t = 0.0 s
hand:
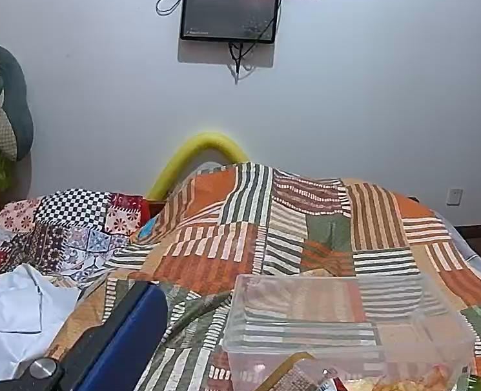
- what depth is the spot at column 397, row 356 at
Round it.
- 0.4 meters
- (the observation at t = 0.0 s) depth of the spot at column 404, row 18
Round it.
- 1.6 meters
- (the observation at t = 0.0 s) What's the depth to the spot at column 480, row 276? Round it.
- 0.6 meters
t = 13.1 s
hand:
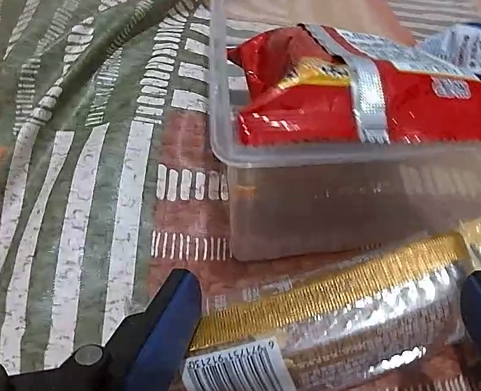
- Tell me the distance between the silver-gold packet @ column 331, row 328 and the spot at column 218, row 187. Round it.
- 0.1 meters
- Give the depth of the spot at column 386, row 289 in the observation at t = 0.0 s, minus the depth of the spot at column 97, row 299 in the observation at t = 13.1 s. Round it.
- 0.4 meters
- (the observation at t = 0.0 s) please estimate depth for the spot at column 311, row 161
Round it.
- 1.8 meters
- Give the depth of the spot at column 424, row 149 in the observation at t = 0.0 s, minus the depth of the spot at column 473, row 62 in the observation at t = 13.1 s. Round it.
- 1.6 meters
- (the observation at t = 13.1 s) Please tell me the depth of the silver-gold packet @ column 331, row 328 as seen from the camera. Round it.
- 0.1 meters
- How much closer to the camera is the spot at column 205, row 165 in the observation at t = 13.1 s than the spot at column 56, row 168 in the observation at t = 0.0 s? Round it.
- 1.6 meters
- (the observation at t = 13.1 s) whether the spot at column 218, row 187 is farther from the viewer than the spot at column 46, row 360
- yes
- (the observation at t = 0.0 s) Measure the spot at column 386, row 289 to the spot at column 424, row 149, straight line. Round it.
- 1.5 meters
